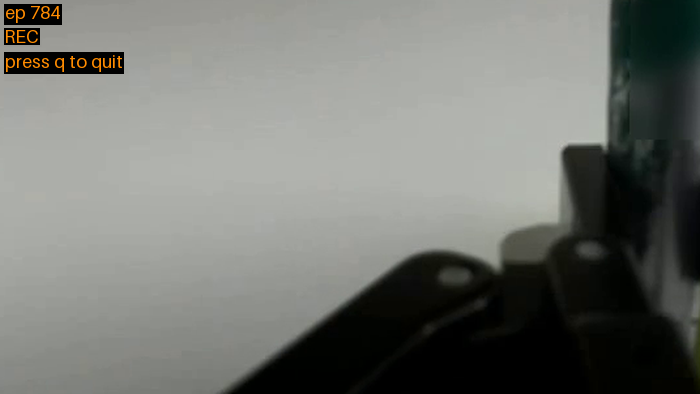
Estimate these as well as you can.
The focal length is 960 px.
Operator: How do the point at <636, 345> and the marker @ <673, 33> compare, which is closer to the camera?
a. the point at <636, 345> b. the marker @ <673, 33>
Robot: a
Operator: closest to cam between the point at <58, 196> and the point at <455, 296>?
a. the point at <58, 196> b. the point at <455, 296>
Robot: b
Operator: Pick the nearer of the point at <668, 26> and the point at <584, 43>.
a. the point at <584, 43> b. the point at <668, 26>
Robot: b
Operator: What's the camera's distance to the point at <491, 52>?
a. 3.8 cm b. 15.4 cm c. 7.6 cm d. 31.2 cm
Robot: d
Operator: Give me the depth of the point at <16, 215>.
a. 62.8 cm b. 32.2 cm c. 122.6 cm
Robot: b
